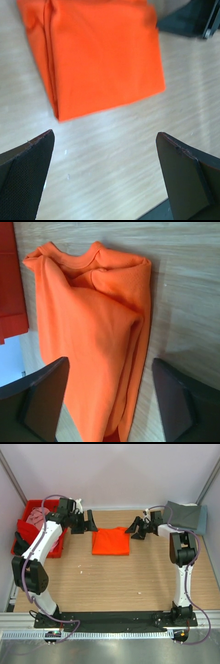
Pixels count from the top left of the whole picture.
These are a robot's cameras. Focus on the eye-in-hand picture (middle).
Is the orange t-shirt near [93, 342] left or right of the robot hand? Left
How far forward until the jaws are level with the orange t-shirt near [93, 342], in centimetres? 1.9 cm
